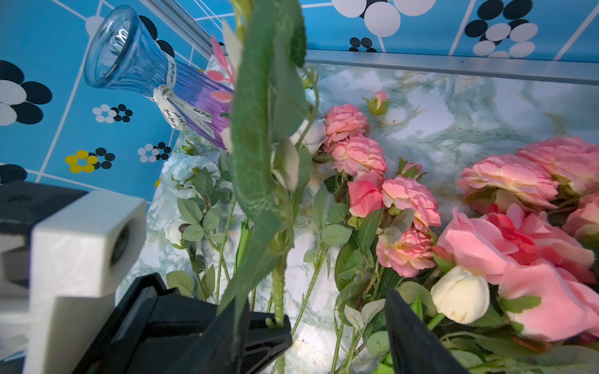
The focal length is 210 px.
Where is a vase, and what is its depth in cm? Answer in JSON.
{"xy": [125, 60], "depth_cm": 23.5}
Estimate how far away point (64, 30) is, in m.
0.385
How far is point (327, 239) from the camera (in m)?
0.276
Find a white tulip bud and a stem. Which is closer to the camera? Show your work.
White tulip bud: pixel (460, 291), depth ≈ 16.6 cm
Stem: pixel (340, 333), depth ≈ 27.8 cm
Comparison: 16.6 < 27.8
Closer to the camera: white tulip bud
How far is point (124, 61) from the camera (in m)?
0.235
